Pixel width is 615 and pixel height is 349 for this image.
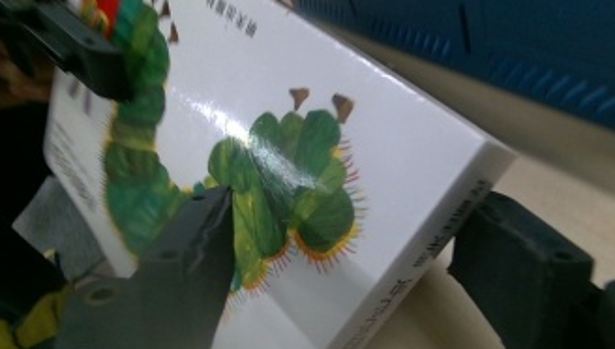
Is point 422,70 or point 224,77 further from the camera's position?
point 422,70

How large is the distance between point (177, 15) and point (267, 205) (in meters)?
0.078

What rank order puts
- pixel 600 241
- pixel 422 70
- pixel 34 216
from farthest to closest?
1. pixel 34 216
2. pixel 422 70
3. pixel 600 241

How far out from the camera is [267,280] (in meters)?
0.120

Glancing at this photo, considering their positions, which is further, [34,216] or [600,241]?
[34,216]

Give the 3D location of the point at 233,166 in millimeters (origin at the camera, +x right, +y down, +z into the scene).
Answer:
(-23, -3, 129)

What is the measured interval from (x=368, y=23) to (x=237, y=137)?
0.472 ft

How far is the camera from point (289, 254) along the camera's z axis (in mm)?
115

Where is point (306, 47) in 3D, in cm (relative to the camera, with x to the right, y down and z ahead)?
(0.0, -3.4, 11.2)

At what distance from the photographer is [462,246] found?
0.299 ft

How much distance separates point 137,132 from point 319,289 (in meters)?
0.101

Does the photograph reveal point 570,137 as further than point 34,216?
No

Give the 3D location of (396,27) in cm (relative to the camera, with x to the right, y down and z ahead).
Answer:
(4.7, -7.7, 21.7)

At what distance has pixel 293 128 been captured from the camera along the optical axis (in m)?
0.115

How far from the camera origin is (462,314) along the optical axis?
13.4cm

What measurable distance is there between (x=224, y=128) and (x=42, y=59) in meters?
0.123

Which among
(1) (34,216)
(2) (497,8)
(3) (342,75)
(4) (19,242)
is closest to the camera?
(3) (342,75)

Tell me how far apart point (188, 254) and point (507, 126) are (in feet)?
0.491

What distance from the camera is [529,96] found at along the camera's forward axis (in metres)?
0.172

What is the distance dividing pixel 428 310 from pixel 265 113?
86mm

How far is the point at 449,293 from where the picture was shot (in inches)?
5.50

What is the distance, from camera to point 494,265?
80 mm

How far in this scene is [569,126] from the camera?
159 millimetres
